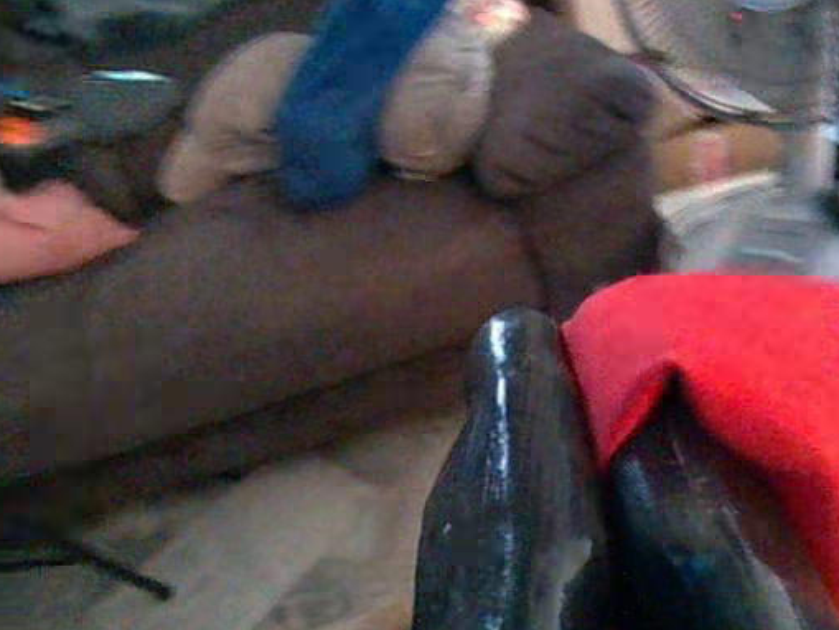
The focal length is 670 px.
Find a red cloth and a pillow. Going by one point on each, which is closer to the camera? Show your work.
Red cloth: pixel (810, 375), depth ≈ 6.5 cm
Pillow: pixel (572, 106), depth ≈ 88.0 cm
Compare the depths: 6.5 < 88.0
Answer: red cloth
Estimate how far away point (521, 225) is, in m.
0.950
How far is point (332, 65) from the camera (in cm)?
92.1
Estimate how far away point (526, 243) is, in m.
0.960
